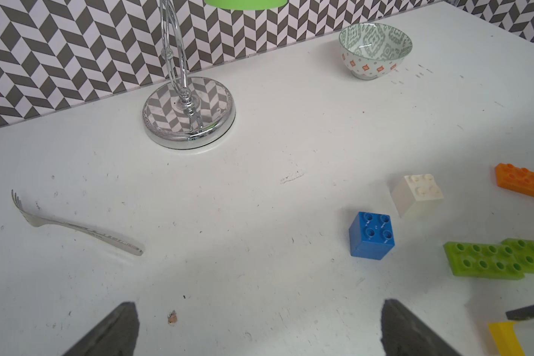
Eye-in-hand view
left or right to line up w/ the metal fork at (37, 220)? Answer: Hmm, left.
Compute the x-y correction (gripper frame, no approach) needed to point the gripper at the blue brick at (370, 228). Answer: It's 12.6 centimetres to the right and 8.1 centimetres down.
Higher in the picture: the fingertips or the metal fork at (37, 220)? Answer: The metal fork at (37, 220) is higher in the picture.
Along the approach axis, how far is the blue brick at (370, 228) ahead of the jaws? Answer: Roughly 13.3 centimetres ahead of the tips.
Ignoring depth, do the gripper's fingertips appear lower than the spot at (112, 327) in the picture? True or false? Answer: False.
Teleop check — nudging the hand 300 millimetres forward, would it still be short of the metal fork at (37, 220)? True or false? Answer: False.
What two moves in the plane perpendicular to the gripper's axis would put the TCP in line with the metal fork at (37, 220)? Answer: In the gripper's frame, pointing the fingers straight at the metal fork at (37, 220) calls for a shift of 24.4 centimetres to the left and 10.5 centimetres down.
